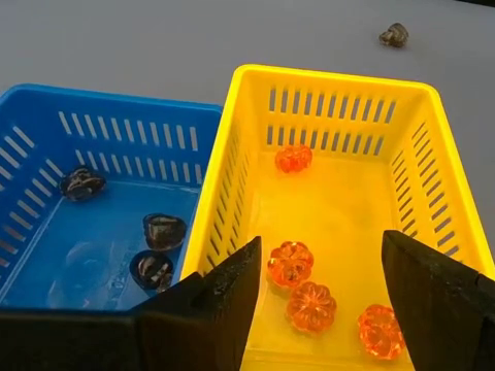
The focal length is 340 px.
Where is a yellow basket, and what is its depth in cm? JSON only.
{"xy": [382, 181], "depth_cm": 21.2}
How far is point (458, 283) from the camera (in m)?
0.069
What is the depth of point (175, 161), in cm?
18.8
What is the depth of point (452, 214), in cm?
14.5
